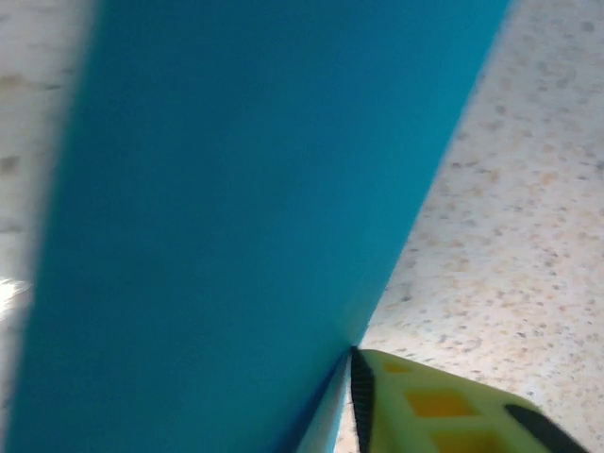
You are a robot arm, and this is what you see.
Along the camera's viewing axis, the paper at column 236, row 208 is 3.3 inches out.
The range from the camera to the spot at column 377, row 85 is 3.4 inches.
The z-distance from the camera to the spot at column 155, row 411 is 2.6 inches.
Between the spot at column 279, row 378 and the paper at column 236, row 208, the distance is 2.1 inches.
The vector from the spot at column 36, row 324 to the spot at column 155, row 411 has a length of 1.2 inches.
